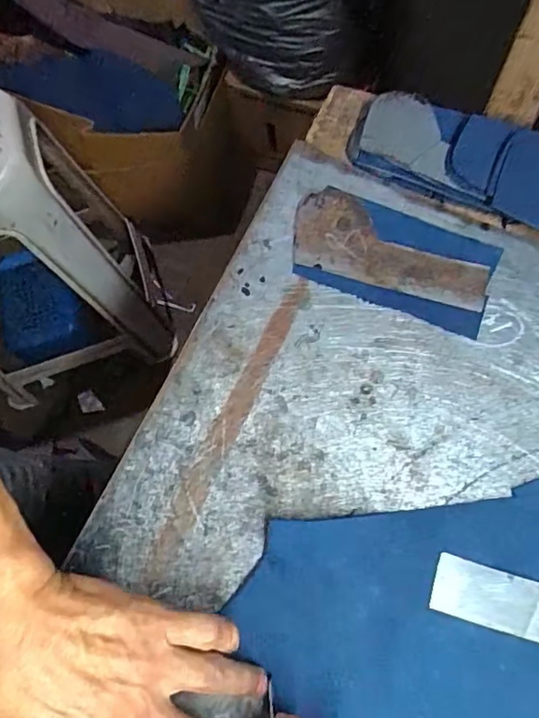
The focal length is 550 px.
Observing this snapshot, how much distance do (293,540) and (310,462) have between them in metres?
0.051

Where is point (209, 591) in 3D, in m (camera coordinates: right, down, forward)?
(-0.037, 0.142, 0.337)

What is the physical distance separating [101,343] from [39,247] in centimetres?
31.8

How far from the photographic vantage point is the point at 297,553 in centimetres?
33.6

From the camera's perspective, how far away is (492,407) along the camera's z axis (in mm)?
369

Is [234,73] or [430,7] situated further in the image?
[234,73]

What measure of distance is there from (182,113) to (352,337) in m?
1.140

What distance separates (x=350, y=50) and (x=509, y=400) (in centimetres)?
99.9

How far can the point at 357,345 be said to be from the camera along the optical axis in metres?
0.386

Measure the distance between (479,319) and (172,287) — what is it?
1.208 m

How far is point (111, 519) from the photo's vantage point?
0.350 metres

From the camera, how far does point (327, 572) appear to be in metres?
0.335

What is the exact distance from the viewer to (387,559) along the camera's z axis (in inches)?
13.25

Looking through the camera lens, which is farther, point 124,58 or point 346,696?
point 124,58

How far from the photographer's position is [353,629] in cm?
32.7

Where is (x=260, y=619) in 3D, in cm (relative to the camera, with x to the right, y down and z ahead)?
(-0.5, 15.3, 32.5)

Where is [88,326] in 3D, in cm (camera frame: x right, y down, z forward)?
(-39.7, -7.0, 121.2)

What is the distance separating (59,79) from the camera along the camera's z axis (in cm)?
135.0

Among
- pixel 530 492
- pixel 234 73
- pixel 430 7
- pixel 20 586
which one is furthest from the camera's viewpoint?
pixel 234 73

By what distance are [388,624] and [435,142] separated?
1.099ft

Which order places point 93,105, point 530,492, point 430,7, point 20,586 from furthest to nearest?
point 93,105 → point 430,7 → point 530,492 → point 20,586

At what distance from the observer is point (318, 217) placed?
1.335ft

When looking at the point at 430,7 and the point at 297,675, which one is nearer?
the point at 297,675
